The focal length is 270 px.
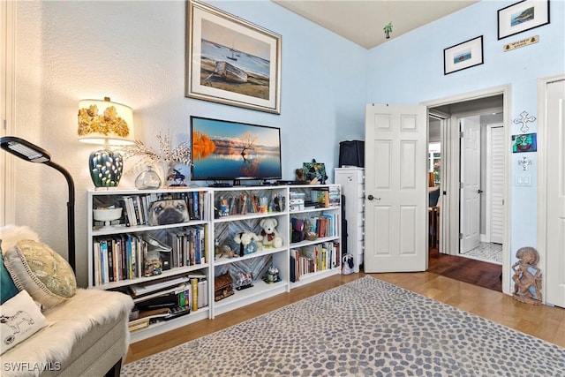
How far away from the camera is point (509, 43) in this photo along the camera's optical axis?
2.72 meters

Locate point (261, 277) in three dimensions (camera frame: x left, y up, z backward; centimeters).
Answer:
(22, -96, -289)

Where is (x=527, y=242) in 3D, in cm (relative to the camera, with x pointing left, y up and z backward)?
(-240, -53, -262)

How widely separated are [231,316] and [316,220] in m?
1.39

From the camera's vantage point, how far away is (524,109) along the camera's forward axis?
2623mm

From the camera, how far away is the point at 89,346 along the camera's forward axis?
1.26 metres

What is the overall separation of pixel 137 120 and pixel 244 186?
1049mm

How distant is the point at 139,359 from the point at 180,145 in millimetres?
1627

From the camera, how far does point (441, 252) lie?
4.11 meters

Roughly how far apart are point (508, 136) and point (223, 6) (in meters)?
3.12

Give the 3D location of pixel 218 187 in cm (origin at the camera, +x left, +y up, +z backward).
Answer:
(57, 1, -237)

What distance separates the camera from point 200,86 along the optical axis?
248cm

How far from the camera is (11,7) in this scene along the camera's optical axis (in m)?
1.70

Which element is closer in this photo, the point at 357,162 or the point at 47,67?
the point at 47,67

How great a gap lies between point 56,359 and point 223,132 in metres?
1.96

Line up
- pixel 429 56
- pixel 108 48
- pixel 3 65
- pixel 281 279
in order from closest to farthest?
pixel 3 65 → pixel 108 48 → pixel 281 279 → pixel 429 56

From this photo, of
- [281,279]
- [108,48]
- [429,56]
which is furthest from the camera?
[429,56]

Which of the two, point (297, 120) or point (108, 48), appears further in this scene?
point (297, 120)

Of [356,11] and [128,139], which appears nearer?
[128,139]

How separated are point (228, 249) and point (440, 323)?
1.85 metres

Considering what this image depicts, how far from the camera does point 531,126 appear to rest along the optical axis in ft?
8.43

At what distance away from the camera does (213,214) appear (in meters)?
2.22

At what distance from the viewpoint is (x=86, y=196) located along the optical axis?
1963 mm
